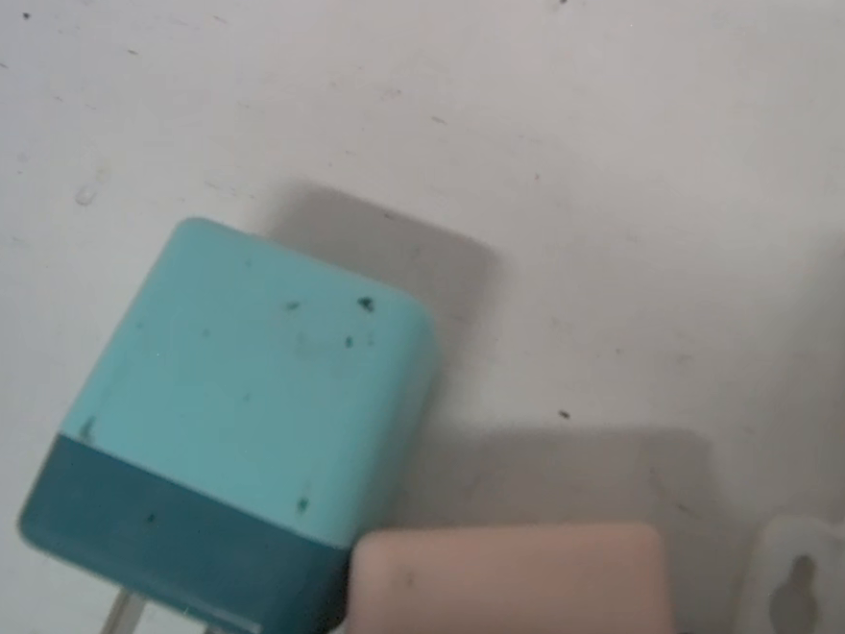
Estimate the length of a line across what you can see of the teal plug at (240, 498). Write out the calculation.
Actual size ≈ 4.0 cm
Edge pixels: (62, 423), (350, 545)
Apparent size = sqrt((350 - 62)^2 + (545 - 423)^2) = 313 px
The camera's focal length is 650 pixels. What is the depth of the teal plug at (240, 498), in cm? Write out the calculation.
Depth = focal length * actual size / apparent size = 650 * 4.0 / 313 = 8.3 cm
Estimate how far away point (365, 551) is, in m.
0.080
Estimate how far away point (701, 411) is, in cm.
10.8
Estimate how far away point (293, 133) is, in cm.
12.1
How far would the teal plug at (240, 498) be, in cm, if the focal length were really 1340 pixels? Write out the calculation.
Depth = focal length * actual size / apparent size = 1340 * 4.0 / 313 = 17.1 cm
